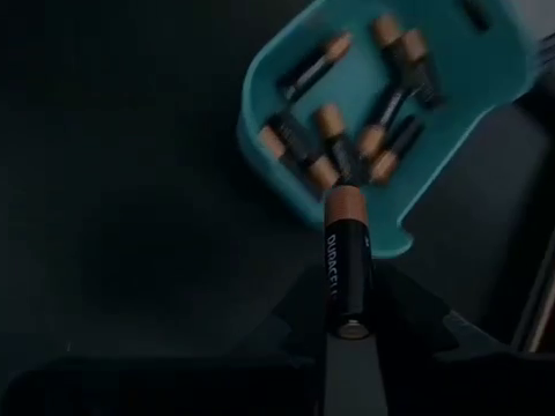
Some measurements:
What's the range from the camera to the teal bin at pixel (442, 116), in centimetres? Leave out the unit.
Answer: 23.0
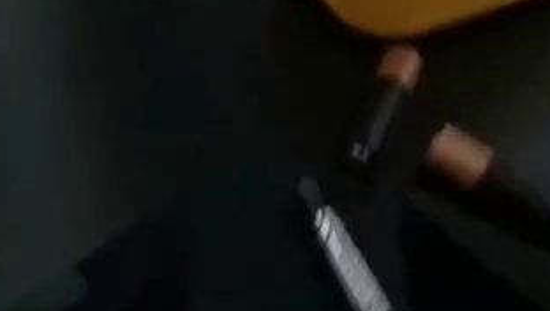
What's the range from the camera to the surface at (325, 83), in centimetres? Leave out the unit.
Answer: 20.6
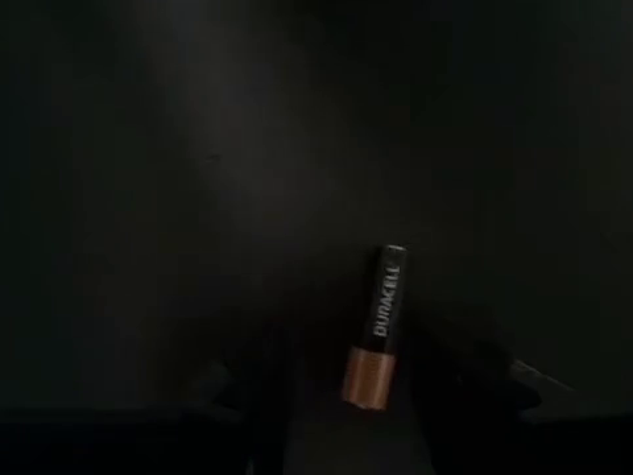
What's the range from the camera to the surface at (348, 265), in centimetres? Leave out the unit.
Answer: 14.8
